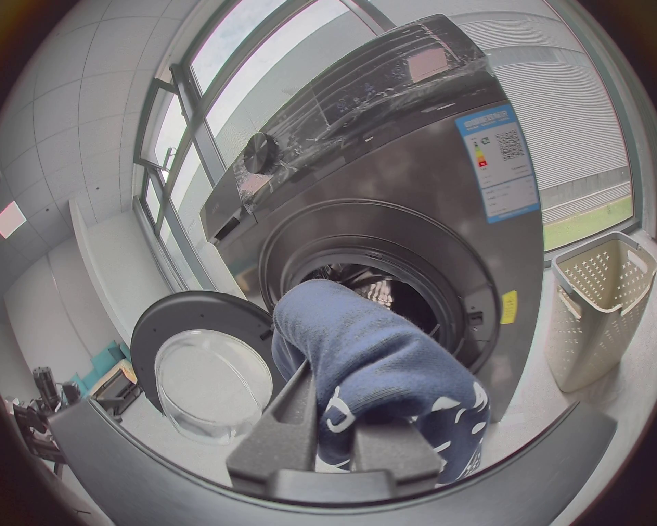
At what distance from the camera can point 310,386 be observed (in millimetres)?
66

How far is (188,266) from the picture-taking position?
222.6 centimetres

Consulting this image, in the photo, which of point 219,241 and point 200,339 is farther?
point 219,241

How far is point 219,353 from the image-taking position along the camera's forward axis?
1.040 ft

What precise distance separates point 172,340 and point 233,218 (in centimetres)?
30.7

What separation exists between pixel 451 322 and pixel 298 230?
27.1 centimetres

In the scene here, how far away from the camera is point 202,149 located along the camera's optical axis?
1.114 metres

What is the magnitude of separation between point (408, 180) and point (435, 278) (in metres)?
0.130

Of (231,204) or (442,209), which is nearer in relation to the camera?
(442,209)

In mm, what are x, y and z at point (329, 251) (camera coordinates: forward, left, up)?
(265, 0, 17)

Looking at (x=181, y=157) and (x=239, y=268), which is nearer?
(x=239, y=268)

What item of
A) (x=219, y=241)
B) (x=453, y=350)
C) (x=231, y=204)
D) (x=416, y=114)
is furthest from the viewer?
(x=219, y=241)

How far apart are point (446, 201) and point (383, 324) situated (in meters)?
0.161

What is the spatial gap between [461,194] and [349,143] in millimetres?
131

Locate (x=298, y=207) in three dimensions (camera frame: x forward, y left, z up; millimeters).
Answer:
(246, 43, 78)

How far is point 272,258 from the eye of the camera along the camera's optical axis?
1.084 ft

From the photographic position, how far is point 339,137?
6.74 inches

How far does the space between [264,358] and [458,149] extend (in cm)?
50.4

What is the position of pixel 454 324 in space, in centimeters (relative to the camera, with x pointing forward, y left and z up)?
(22.2, -18.7, -9.2)

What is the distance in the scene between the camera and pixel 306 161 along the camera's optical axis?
0.658 ft

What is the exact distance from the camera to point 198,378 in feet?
0.994

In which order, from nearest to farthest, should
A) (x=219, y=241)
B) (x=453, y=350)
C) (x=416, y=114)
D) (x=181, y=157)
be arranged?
1. (x=416, y=114)
2. (x=453, y=350)
3. (x=219, y=241)
4. (x=181, y=157)

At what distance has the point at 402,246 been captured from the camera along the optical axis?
21.5cm
